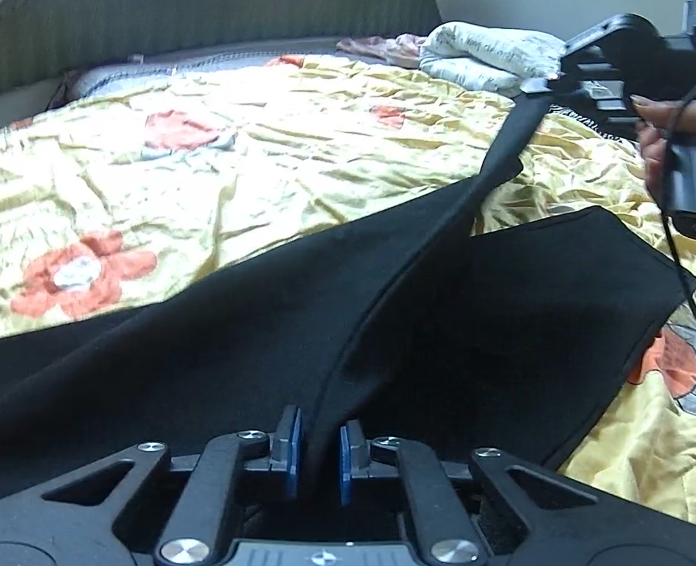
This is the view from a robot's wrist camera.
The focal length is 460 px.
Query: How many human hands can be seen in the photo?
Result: One hand
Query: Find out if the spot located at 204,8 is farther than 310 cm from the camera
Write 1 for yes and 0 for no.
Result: 0
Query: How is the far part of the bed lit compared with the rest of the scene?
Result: It is very brightly lit and looks washed out in places.
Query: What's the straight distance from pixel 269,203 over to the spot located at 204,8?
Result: The distance is about 133.0 cm.
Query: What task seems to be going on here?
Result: Folding or spreading out a black garment
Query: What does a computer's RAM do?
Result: It temporarily holds the data and programs the computer is currently using.
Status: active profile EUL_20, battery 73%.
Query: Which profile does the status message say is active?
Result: The active profile is EUL_20.
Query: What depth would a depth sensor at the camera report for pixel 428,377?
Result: Roughly 19.5 cm from the viewpoint.
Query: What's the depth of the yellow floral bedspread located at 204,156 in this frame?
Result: Around 41.0 cm.
